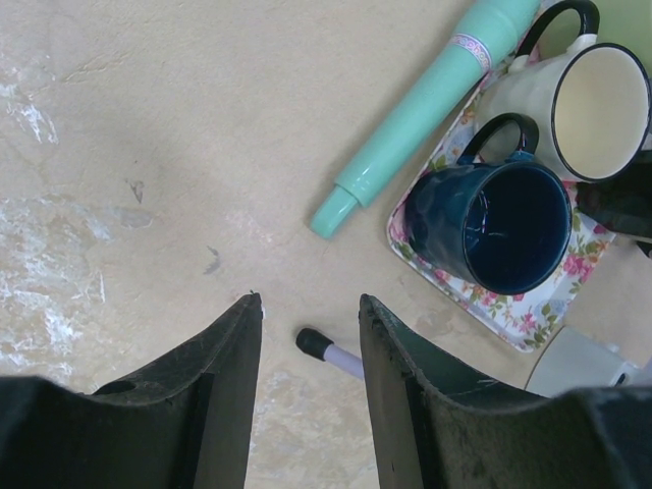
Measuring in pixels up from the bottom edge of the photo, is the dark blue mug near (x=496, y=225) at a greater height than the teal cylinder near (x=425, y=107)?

no

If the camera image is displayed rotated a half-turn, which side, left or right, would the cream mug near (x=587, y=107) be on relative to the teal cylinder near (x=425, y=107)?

left

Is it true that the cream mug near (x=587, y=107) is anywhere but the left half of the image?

yes

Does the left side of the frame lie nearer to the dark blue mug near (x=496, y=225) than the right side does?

no

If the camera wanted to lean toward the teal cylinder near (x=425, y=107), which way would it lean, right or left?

right

